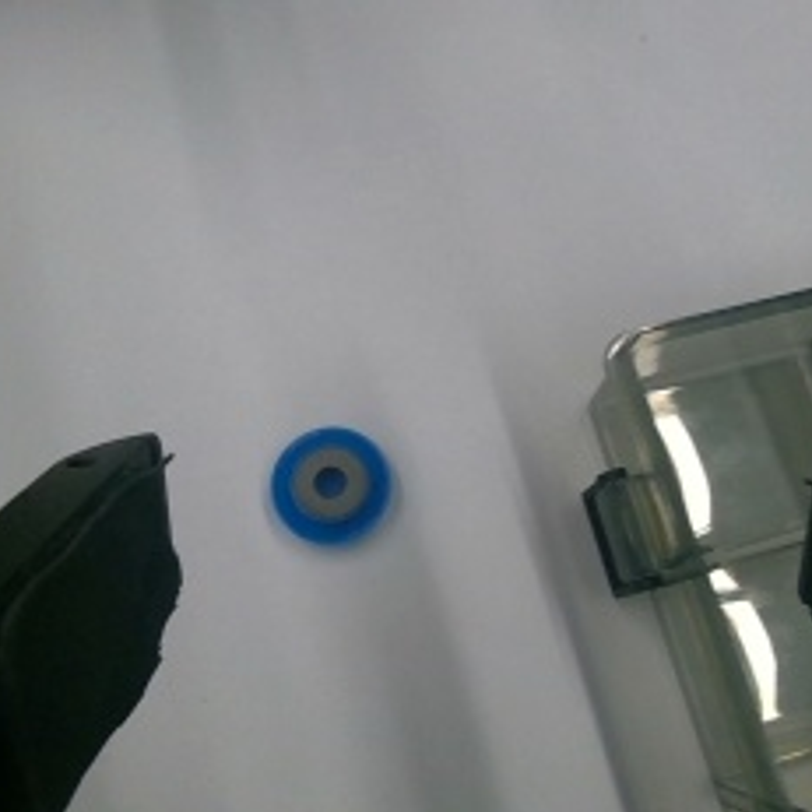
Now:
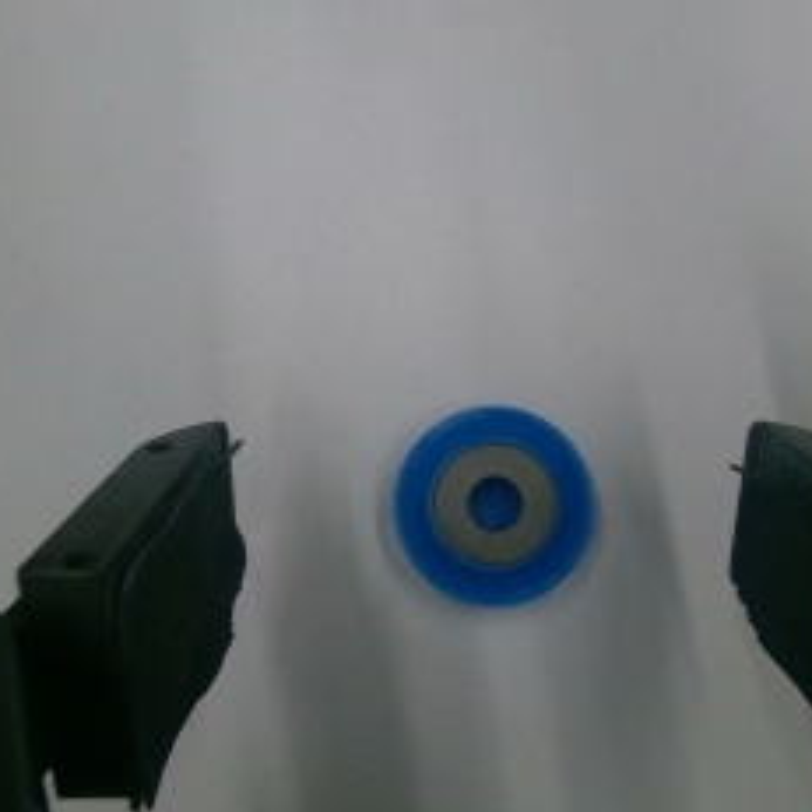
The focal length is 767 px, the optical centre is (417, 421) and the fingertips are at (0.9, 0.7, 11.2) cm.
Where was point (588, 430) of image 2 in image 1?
[388, 438]
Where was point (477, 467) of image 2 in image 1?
[318, 462]
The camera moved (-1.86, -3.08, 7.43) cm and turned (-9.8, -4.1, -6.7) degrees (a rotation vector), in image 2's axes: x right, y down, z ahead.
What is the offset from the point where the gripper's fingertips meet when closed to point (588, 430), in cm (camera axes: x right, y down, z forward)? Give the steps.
Match in image 1: (388, 438)
Lens distortion: small
With the camera's turn undone = (388, 438) rotated by (9.8, 4.1, 6.7) degrees = (449, 306)
Shift in x = 449 - 588 = -139 px
Pixels from centre = 449 - 417 = 32 px
Depth = (focal length * move right - pixels from centre * move ahead) / shift = (767 * (-1.86) - 32 * 7.43) / (-139) = (-1426.62 - 237.76) / (-139) = -1664.38 / (-139) = 12.0 cm
Right of the camera = (x - centre x) * depth / focal length = (588 - 417) * 12.0 / 767 = 2.7 cm
Down from the camera = (y - centre y) * depth / focal length = (430 - 421) * 12.0 / 767 = 0.1 cm
Offset = (right, down, depth) - fingertips = (2.7, 0.1, 12.0) - (0.9, 0.7, 11.2) = (1.8, -0.6, 0.8) cm
Would the fingertips close on that exact spot? maybe
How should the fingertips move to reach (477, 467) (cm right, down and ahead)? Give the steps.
Match in image 1: (318, 462)
Lens distortion: small
With the camera's turn undone = (318, 462) rotated by (9.8, 4.1, 6.7) degrees = (377, 322)
Shift in y = 322 - 467 = -145 px
Pixels from centre = 322 - 421 = -99 px
Depth = (focal length * move down - pixels from centre * move ahead) / shift = (767 * (-3.08) - (-99) * 7.43) / (-145) = (-2362.36 - (-735.57)) / (-145) = -1626.79 / (-145) = 11.2 cm
Right of the camera = (x - centre x) * depth / focal length = (477 - 417) * 11.2 / 767 = 0.9 cm
Down from the camera = (y - centre y) * depth / focal length = (467 - 421) * 11.2 / 767 = 0.7 cm
Offset = (right, down, depth) - fingertips = (0.9, 0.7, 11.2) - (0.9, 0.7, 11.2) = (0.0, 0.0, 0.0) cm
Would the fingertips close on that exact spot? yes
